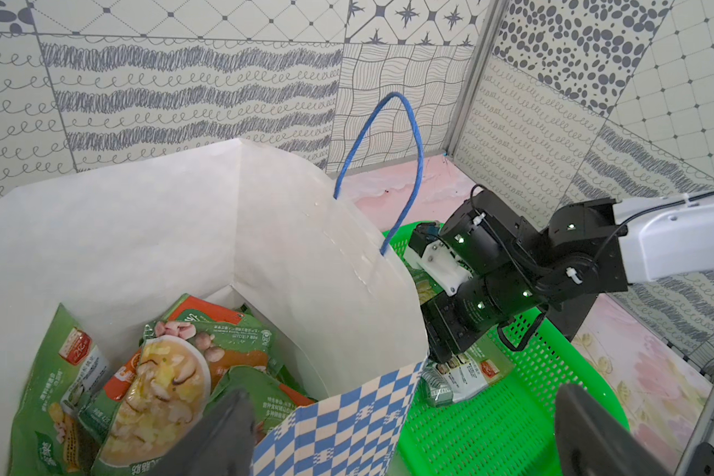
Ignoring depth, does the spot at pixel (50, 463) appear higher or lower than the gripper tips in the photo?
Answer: In the photo, the spot at pixel (50, 463) appears lower than the gripper tips.
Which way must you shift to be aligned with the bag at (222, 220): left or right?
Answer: Left for the bag at (222, 220).
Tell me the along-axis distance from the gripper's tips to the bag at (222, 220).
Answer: 272 millimeters.
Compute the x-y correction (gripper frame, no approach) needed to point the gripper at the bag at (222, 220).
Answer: Shift 190 millimeters left and 107 millimeters down.
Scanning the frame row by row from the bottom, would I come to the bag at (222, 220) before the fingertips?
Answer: No.
